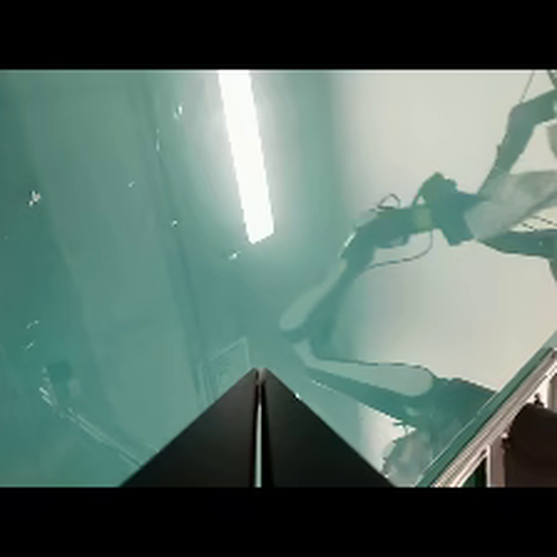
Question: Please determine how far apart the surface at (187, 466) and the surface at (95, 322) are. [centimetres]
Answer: 25.1 cm

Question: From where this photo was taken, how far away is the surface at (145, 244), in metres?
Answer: About 0.344 m from the camera.

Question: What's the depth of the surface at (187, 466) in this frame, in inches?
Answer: 3.7 in from the camera.

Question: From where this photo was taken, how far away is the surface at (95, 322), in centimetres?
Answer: Estimated at 33.3 cm.

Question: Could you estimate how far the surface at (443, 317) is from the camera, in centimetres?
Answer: Its depth is about 60.3 cm.

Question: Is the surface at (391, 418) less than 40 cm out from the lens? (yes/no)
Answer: no

